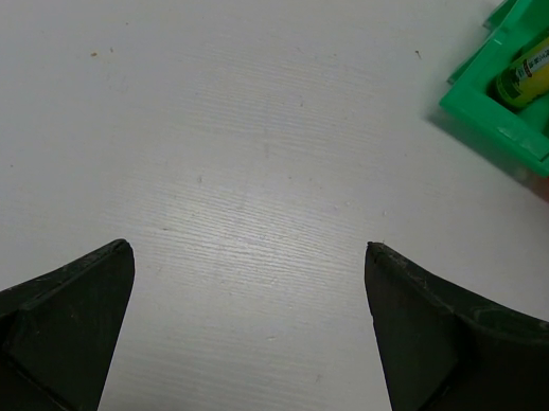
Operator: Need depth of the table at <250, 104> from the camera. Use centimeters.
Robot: 38.3 centimeters.
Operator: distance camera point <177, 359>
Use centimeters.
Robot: 31.7 centimeters.
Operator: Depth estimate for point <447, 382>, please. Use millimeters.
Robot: 81 millimeters.
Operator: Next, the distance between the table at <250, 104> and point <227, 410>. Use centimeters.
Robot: 25.8 centimeters.
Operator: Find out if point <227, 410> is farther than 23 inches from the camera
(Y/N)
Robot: N.
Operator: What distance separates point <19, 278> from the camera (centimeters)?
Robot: 31.3 centimeters.
